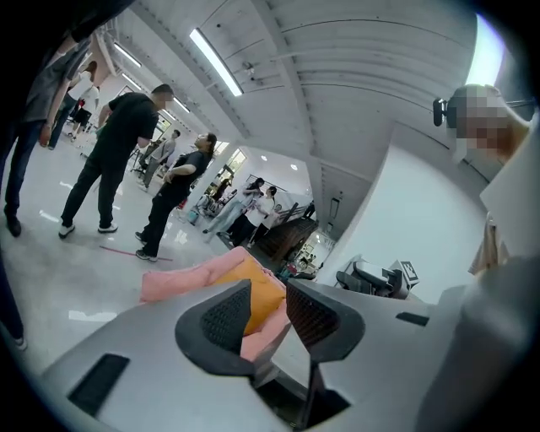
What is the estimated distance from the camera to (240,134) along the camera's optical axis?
309.8 centimetres

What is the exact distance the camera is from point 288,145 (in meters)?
2.586

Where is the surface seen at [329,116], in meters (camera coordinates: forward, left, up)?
(1.466, -0.856, 1.440)

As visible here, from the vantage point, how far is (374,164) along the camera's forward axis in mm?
1643

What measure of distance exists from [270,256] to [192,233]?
2.554 metres

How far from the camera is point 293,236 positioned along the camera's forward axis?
13.596 ft

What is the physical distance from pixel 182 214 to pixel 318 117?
11.995 ft

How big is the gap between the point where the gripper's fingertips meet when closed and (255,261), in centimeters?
82.7

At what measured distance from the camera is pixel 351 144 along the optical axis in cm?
164.3

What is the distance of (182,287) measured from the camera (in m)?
0.587

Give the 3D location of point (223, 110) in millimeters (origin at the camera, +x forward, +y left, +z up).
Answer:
(2408, 1102, 2500)

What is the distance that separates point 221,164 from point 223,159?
0.158 meters

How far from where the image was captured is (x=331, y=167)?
2421 mm

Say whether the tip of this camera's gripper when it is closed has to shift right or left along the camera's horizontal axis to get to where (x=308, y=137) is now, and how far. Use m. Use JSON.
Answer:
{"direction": "right", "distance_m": 0.654}

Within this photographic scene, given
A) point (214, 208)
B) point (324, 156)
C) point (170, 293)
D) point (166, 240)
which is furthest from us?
point (214, 208)

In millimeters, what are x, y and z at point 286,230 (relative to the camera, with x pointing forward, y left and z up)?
(4367, -570, -487)

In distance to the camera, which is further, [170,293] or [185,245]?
[185,245]

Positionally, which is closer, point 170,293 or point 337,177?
point 170,293

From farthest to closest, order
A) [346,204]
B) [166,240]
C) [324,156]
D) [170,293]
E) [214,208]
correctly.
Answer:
[214,208]
[346,204]
[324,156]
[166,240]
[170,293]

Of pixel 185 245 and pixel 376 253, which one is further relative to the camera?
pixel 185 245

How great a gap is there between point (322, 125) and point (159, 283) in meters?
2.554

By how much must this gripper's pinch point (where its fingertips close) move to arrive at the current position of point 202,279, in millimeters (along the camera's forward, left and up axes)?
(611, 440, -354)

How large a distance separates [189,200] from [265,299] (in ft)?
11.681

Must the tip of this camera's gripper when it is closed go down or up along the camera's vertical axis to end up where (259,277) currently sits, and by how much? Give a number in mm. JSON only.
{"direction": "down", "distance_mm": 329}

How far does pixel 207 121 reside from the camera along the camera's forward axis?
3515 millimetres

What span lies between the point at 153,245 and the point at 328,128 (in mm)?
2830

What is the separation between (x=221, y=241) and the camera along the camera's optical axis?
99.11 inches
